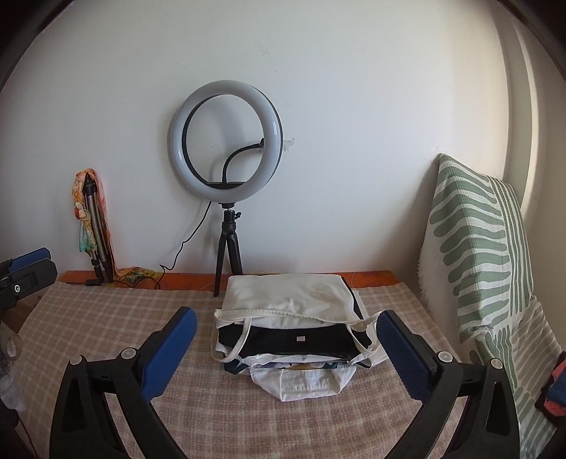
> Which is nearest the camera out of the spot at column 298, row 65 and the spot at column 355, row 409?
The spot at column 355, row 409
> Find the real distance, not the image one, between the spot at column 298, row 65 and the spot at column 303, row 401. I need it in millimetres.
661 millimetres
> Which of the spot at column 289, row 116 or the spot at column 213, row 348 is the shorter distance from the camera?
The spot at column 213, row 348
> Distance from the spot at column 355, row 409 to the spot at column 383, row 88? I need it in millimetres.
686 millimetres
